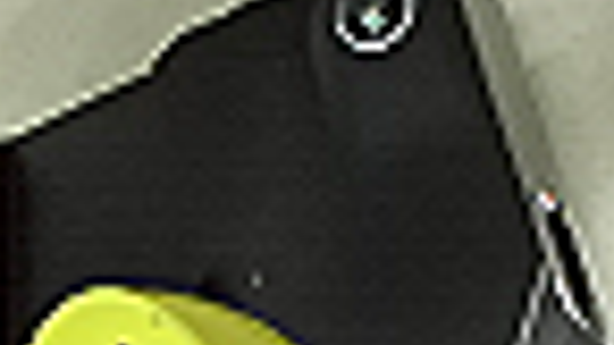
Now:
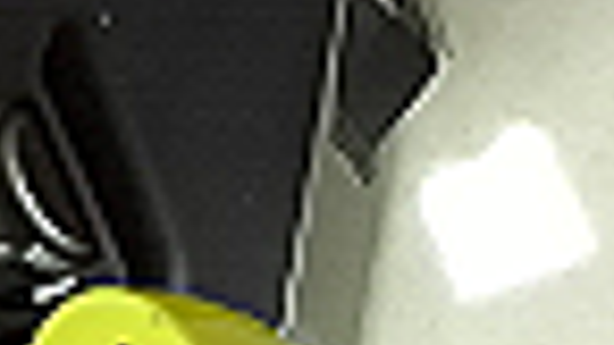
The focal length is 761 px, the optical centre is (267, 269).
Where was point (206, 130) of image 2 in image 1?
out of view
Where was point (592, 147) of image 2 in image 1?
out of view
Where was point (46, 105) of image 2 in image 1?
out of view
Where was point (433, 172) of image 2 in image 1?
out of view
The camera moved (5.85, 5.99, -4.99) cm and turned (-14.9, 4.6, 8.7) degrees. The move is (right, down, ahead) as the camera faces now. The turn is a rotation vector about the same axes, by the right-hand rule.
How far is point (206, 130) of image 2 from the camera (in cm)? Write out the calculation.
Same point in image 1: out of view, so can't triangulate
Depth by eye ≈ 50.6 cm
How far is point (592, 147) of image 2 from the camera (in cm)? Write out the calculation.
Same point in image 1: out of view, so can't triangulate
Depth by eye ≈ 73.1 cm
